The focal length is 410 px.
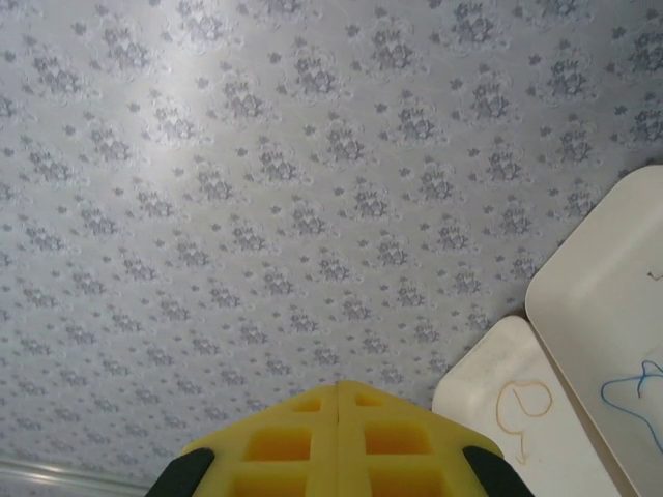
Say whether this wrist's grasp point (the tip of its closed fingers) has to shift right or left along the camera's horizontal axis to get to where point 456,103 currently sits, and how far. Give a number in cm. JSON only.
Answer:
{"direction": "right", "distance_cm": 14.1}

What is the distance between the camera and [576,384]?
1.595 ft

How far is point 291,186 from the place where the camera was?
0.519 m

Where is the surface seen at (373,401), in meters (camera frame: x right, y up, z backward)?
(0.008, -0.031, -0.081)

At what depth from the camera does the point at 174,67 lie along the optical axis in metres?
0.438

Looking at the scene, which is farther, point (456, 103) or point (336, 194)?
point (336, 194)

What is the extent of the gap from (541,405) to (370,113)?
0.490m

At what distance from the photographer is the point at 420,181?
517 mm

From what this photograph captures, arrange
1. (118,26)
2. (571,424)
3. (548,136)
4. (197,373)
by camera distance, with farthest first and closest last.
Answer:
(197,373) > (571,424) > (548,136) > (118,26)

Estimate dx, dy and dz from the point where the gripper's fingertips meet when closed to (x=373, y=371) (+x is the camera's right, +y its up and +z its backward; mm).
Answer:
(71, -181, -623)

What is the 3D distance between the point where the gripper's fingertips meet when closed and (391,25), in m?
0.427

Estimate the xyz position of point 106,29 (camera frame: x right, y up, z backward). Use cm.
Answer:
(-23.6, 22.9, -41.6)

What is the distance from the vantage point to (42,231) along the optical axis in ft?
1.800

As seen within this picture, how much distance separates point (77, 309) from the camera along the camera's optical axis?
626 millimetres

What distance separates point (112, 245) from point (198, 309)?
0.507 ft

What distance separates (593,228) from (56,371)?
888 mm

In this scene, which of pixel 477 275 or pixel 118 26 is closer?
pixel 118 26

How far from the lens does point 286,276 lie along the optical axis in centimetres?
59.8

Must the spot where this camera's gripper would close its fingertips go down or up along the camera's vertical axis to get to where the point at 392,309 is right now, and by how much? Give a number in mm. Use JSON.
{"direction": "down", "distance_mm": 59}

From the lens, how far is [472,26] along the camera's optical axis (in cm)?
42.1

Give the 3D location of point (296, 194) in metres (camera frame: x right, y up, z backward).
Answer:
(-0.047, 0.071, -0.524)

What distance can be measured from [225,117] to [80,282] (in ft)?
1.136

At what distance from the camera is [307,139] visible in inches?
19.08

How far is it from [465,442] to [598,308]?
610mm

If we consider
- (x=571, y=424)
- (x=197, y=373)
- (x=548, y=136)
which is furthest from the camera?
(x=197, y=373)

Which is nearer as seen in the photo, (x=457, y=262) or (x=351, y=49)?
(x=351, y=49)

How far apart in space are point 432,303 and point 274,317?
0.250 m
